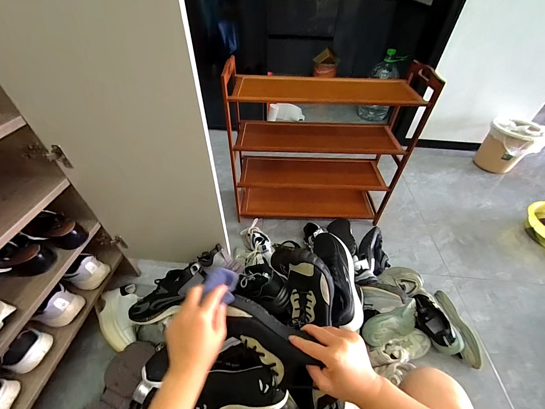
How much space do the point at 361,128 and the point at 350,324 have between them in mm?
690

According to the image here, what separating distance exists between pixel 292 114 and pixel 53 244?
153.8 cm

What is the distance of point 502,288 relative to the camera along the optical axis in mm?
937

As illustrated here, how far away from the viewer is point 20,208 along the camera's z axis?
1.798ft

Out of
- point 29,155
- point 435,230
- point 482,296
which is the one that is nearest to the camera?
point 29,155

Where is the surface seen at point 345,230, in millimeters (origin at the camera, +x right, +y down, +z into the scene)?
(299, 106, 1000)

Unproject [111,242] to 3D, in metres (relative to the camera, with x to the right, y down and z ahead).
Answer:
(-0.507, 0.120, 0.767)

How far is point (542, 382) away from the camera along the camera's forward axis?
720 mm

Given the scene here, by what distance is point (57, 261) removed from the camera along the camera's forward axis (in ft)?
2.05

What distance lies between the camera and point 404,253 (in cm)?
103.0

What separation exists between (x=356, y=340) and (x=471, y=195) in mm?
1343

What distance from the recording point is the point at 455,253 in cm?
101.3

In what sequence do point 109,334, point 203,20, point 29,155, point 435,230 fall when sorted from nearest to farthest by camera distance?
point 29,155
point 109,334
point 435,230
point 203,20

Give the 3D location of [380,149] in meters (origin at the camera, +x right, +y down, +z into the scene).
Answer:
(0.421, -0.212, 0.943)

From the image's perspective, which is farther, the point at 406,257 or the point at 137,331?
the point at 406,257

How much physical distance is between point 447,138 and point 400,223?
2.944 ft

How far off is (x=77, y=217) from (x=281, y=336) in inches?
25.43

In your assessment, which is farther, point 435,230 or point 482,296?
point 435,230

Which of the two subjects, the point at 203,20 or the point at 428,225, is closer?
the point at 428,225

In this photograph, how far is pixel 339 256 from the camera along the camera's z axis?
742 mm

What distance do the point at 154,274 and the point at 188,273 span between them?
0.40 metres

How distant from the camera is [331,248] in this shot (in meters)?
0.75

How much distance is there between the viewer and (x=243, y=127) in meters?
0.98
